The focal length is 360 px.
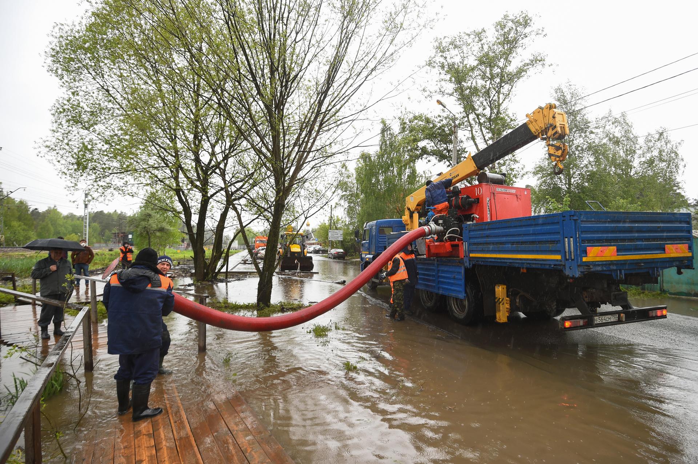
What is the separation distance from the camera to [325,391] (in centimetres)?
412

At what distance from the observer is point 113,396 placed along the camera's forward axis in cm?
393

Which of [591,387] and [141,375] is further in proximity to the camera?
[591,387]

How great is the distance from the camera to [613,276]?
500 centimetres

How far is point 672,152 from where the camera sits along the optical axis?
98.0 feet

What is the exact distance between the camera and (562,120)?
610cm

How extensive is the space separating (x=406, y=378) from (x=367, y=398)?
0.79 meters

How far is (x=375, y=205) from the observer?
28.5 metres

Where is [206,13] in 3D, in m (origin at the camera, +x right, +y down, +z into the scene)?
(-2.83, -4.35, 7.08)

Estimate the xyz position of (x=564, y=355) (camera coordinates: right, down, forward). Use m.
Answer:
(3.28, 1.89, 5.42)

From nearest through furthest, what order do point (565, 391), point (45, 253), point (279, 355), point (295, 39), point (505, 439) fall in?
point (505, 439) → point (565, 391) → point (279, 355) → point (295, 39) → point (45, 253)

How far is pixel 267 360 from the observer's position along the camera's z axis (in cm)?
519

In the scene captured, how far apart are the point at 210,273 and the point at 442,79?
16.4 m

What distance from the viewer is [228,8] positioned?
22.3ft

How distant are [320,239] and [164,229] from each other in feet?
122

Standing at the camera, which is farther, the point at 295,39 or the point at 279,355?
the point at 295,39

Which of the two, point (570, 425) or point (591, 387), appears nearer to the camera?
point (570, 425)

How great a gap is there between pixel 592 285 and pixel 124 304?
5932 mm

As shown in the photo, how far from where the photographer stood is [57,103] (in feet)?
37.4

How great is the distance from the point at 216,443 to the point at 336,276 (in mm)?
15750

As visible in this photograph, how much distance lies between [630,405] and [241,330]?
171 inches

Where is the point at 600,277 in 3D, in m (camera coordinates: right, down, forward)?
(3.63, 0.66, 5.14)

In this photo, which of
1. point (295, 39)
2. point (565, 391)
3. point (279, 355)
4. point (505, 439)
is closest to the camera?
point (505, 439)
